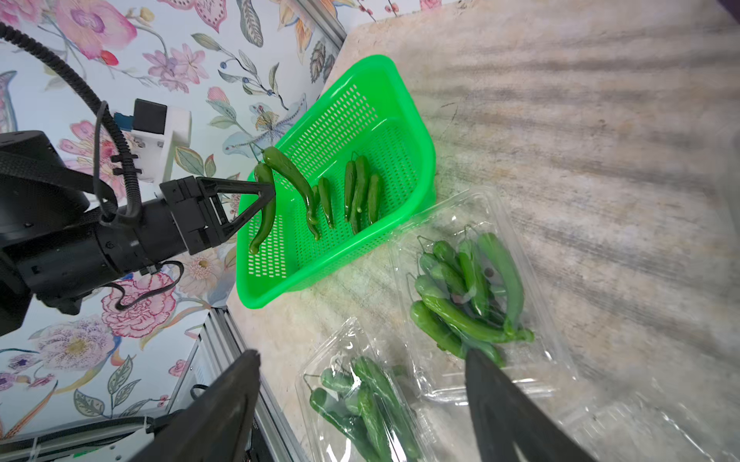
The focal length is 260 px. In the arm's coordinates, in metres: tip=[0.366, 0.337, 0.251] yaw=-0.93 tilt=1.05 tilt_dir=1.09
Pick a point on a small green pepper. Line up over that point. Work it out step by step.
Small green pepper: at (263, 233)
Going straight down, the gripper lands at: (503, 357)
Gap right in the image ≈ -0.274 m
Gap up in the image ≈ 0.154 m
Image right, in the arm's axes = (cos(yaw), sin(yaw)) = (cos(-0.93), sin(-0.93)) = (0.598, -0.802)
Image up, in the arm's axes = (-sin(yaw), cos(yaw)) = (0.802, 0.598)
Move = gap right × image right + gap up × image up = -0.274 × (0.598, -0.802) + 0.154 × (0.802, 0.598) = (-0.040, 0.312) m
Target = tip + move = (0.366, 0.337) + (-0.040, 0.312) = (0.326, 0.649) m
Distance to move = √((-0.040)² + 0.312²) = 0.315 m
Lined up already (within 0.02 m)? 0.315 ≥ 0.02, so no
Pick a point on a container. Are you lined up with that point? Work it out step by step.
Container: at (540, 369)
Going straight down, the gripper lands at: (503, 357)
Gap right in the image ≈ 0.030 m
Gap up in the image ≈ -0.009 m
Image right, in the arm's axes = (cos(yaw), sin(yaw)) = (cos(-0.93), sin(-0.93)) = (0.598, -0.802)
Image up, in the arm's axes = (-sin(yaw), cos(yaw)) = (0.802, 0.598)
Move = gap right × image right + gap up × image up = 0.030 × (0.598, -0.802) + (-0.009) × (0.802, 0.598) = (0.011, -0.029) m
Target = tip + move = (0.366, 0.337) + (0.011, -0.029) = (0.377, 0.308) m
Distance to move = √(0.011² + (-0.029)²) = 0.031 m
Lined up (within 0.02 m)? 0.031 ≥ 0.02, so no
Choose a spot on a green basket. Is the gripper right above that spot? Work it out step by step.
Green basket: at (363, 119)
Going straight down, the gripper lands at: (503, 357)
Gap right in the image ≈ -0.140 m
Gap up in the image ≈ 0.344 m
Image right, in the arm's axes = (cos(yaw), sin(yaw)) = (cos(-0.93), sin(-0.93)) = (0.598, -0.802)
Image up, in the arm's axes = (-sin(yaw), cos(yaw)) = (0.802, 0.598)
Move = gap right × image right + gap up × image up = -0.140 × (0.598, -0.802) + 0.344 × (0.802, 0.598) = (0.192, 0.318) m
Target = tip + move = (0.366, 0.337) + (0.192, 0.318) = (0.558, 0.655) m
Distance to move = √(0.192² + 0.318²) = 0.371 m
Lined up (within 0.02 m)? 0.371 ≥ 0.02, so no
